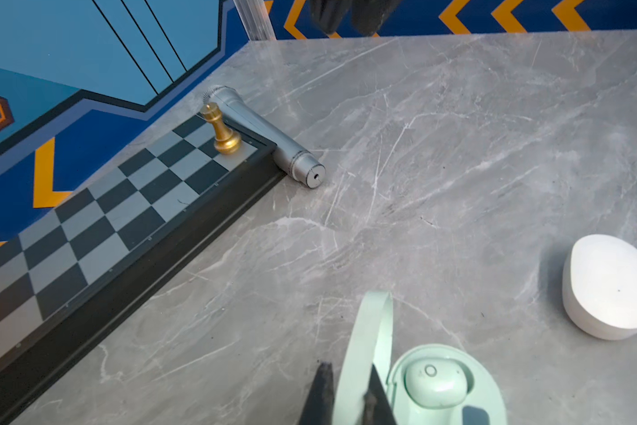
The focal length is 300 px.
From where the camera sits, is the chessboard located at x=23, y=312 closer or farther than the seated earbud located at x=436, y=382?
Farther.
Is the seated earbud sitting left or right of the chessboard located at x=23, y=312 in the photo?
Right.
